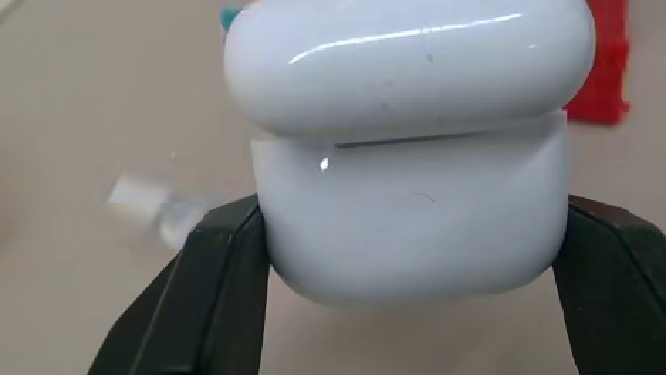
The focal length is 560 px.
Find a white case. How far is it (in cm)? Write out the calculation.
Location: (411, 166)
Opposite edges: (251, 155), (565, 124)
Apparent size = sqrt((565 - 251)**2 + (155 - 124)**2) = 316 px
True size ~ 4.7 cm
Distance = focal length * true size / apparent size = 560 * 4.7 / 316 = 8.3 cm
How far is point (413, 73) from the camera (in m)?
0.070
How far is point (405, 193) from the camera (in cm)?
8.1
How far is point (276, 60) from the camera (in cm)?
6.9
